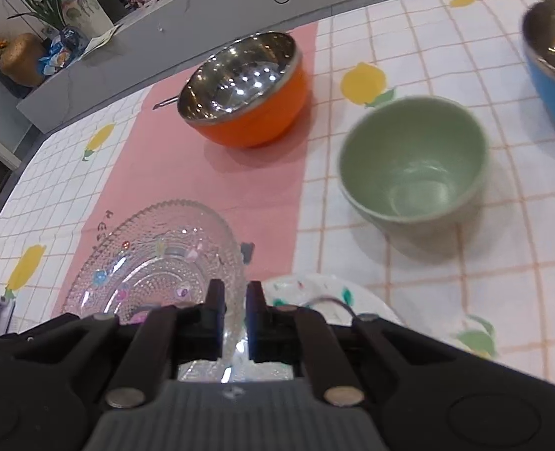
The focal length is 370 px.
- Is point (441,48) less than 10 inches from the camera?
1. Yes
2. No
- 2
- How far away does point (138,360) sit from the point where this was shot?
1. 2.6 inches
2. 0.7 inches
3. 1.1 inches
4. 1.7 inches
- 1
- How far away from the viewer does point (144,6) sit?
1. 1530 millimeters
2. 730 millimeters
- 1
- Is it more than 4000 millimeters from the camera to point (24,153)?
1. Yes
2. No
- 2
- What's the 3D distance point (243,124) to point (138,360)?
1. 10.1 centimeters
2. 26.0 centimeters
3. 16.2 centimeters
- 2
